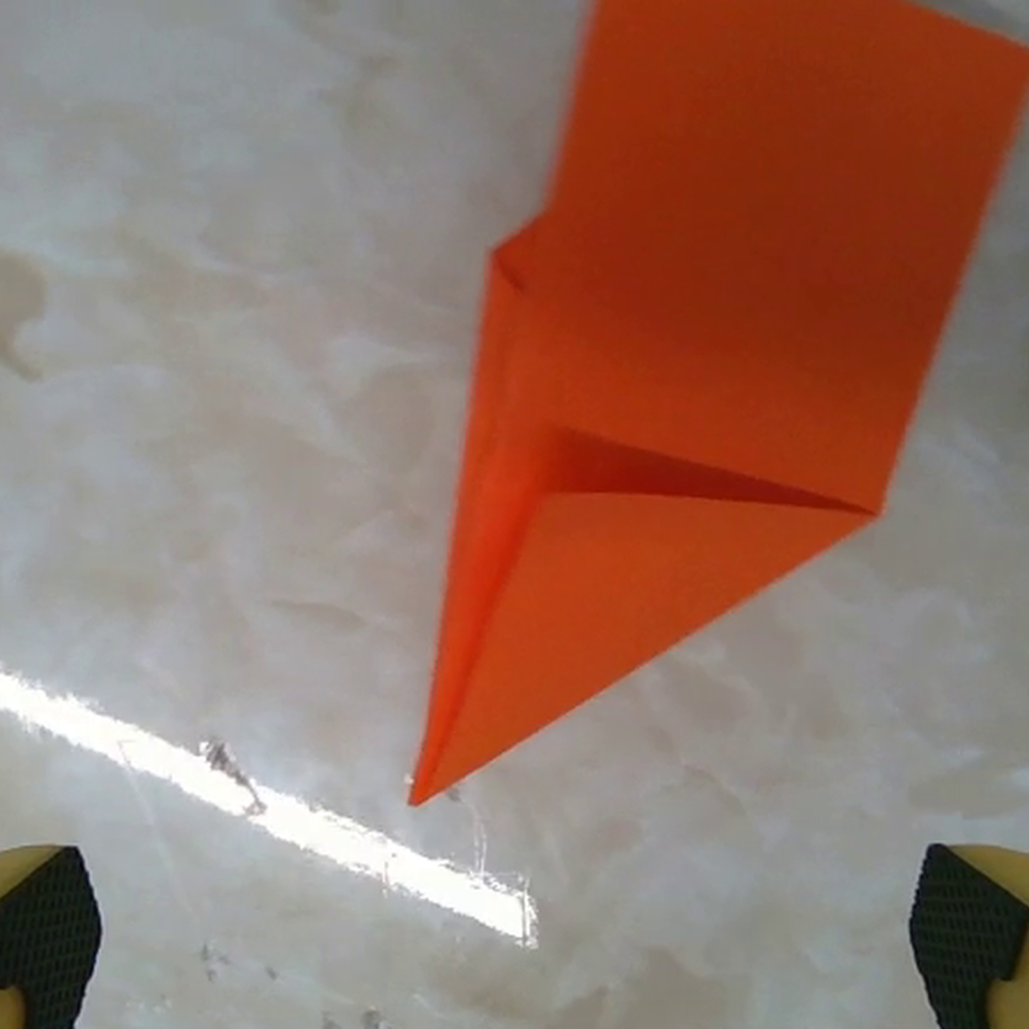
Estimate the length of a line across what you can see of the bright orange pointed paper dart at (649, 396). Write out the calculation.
Actual span ~ 10.2 cm
Endpoints: (482, 337), (888, 482)
Span in pixels = sqrt((888 - 482)**2 + (482 - 337)**2) = 431 px
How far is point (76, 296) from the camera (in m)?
0.215
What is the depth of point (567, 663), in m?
0.210
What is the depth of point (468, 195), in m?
0.209
